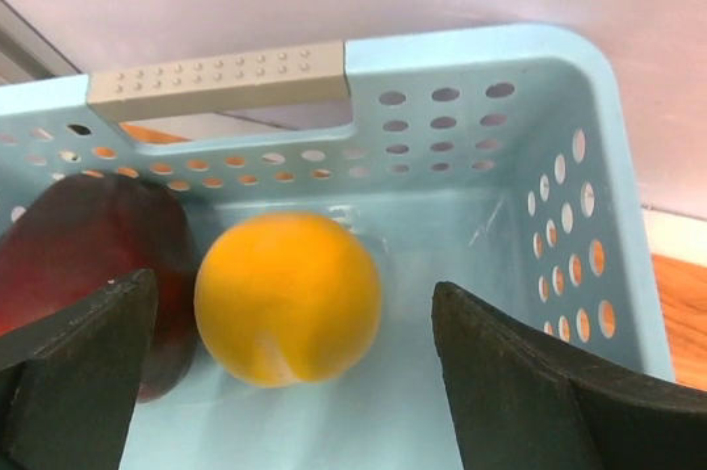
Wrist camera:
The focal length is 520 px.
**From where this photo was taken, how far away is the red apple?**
16.3 cm.

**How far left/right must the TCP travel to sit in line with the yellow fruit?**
0.1 cm left.

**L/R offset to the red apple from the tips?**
6.4 cm left.

